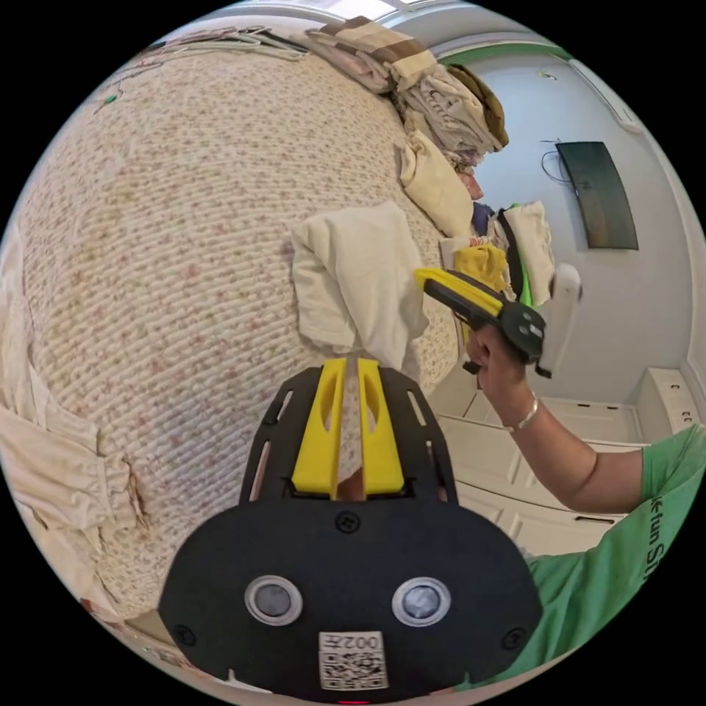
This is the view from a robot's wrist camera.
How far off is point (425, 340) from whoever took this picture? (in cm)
About 45.1cm.
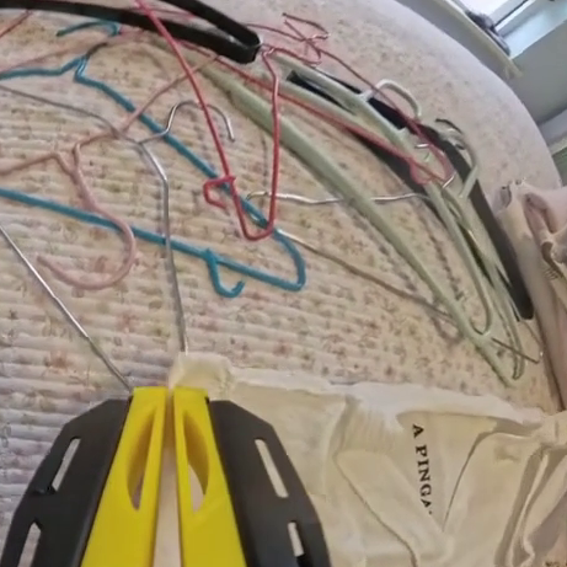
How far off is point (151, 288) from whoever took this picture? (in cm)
About 20.8cm.
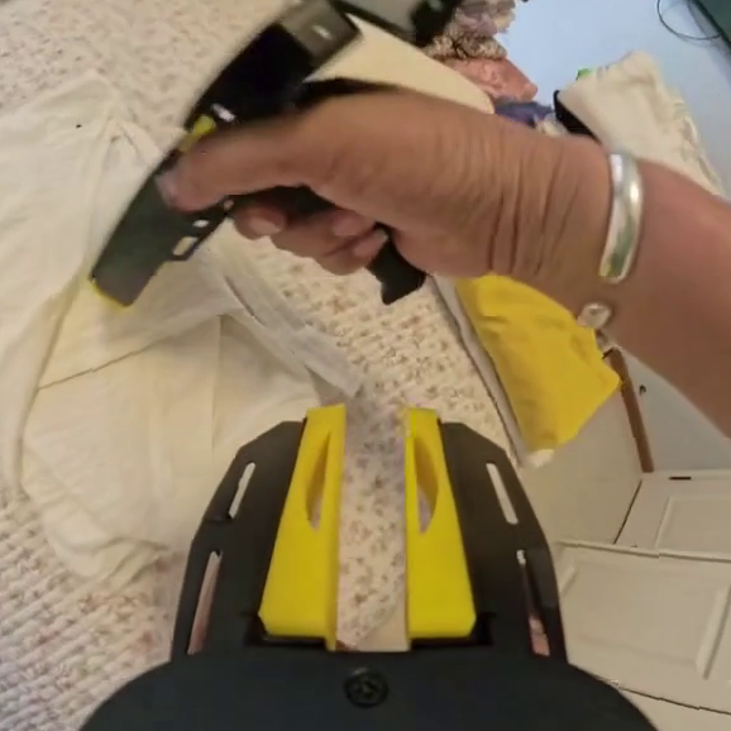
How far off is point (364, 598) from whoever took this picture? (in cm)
About 27.9cm.
